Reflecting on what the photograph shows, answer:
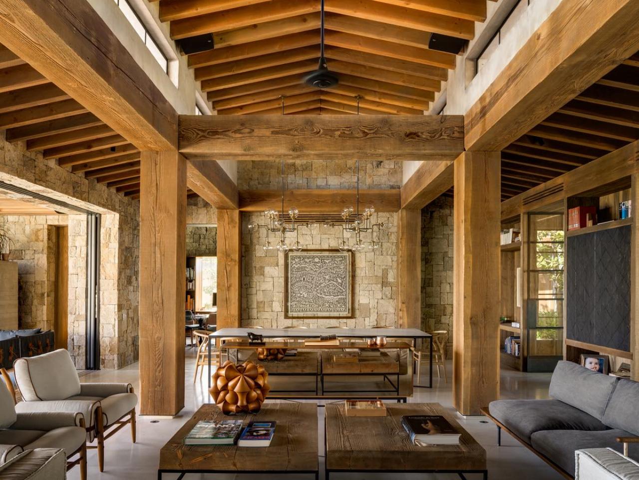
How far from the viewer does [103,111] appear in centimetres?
404

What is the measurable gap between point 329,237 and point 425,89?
4.52 meters

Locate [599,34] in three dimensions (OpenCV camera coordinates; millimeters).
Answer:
(1500, -1099, 2721)

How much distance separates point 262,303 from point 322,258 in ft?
4.94

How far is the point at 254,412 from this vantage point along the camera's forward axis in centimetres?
378

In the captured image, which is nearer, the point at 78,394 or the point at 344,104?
the point at 78,394

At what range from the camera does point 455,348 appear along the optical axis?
5492 millimetres

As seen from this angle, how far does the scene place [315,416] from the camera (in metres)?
3.74

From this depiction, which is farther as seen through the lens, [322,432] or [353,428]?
[322,432]

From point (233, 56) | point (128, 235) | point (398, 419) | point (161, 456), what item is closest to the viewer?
point (161, 456)

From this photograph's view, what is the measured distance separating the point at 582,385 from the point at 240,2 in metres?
4.36

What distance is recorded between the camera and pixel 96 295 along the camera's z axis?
848 cm

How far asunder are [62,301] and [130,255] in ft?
6.50

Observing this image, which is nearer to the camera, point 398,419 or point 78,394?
point 398,419

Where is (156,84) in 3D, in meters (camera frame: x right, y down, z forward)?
(-1.50, -1.42, 4.65)

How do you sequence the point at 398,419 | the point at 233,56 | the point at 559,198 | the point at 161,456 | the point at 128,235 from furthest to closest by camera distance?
the point at 128,235, the point at 559,198, the point at 233,56, the point at 398,419, the point at 161,456

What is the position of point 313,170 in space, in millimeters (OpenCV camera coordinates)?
(-123, -1374, 10031)

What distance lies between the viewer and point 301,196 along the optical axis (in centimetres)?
949

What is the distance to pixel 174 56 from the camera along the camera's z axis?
5.13m

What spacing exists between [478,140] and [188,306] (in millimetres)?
10739

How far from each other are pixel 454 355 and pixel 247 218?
19.3 ft

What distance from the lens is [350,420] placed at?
361cm

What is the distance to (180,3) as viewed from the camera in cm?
456
